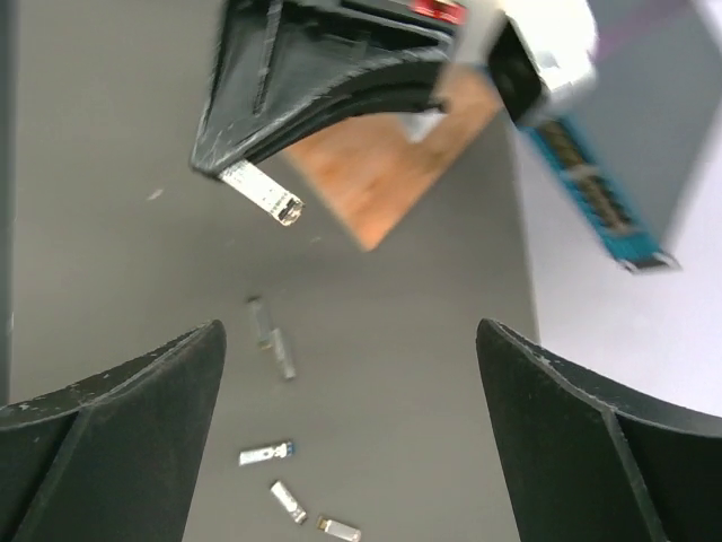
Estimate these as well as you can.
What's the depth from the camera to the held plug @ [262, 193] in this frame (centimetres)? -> Roughly 20.3 cm.
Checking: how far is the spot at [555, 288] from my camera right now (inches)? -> I'd estimate 28.1 in.
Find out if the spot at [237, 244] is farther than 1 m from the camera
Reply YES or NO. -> NO
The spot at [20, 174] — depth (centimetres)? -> Close to 39.8 cm.
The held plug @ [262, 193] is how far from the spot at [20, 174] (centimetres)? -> Looks like 33.2 cm.
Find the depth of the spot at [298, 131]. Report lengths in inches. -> 8.3 in from the camera.
